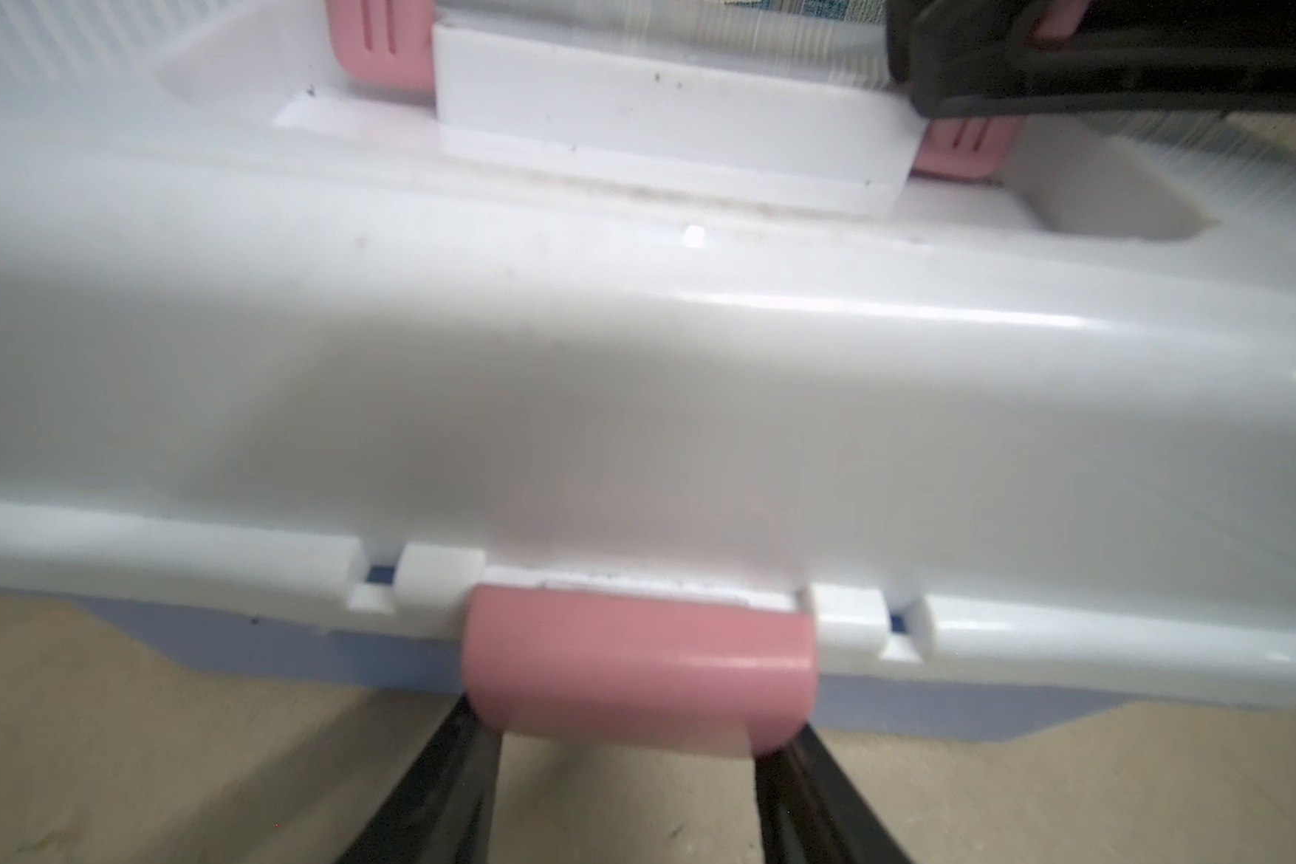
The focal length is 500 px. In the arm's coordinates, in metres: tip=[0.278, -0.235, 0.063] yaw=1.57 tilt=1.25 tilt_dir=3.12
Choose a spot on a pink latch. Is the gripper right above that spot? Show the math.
Pink latch: at (584, 666)
Where the gripper would land: (619, 715)
Gap right in the picture: about -0.007 m
Gap up in the picture: about -0.004 m
Picture right, in the arm's axes = (cos(yaw), sin(yaw)) = (cos(1.57), sin(1.57)) = (0.001, 1.000)
Picture up, in the arm's axes = (-sin(yaw), cos(yaw)) = (-1.000, 0.001)
Move = gap right * picture right + gap up * picture up = -0.007 * (0.001, 1.000) + (-0.004) * (-1.000, 0.001) = (0.004, -0.007) m
Goal = tip + move = (0.278, -0.235) + (0.004, -0.007) = (0.282, -0.242) m
Distance to move = sqrt(0.004^2 + (-0.007)^2) = 0.008 m
Lined up (within 0.02 m)? 0.008 < 0.02, so yes
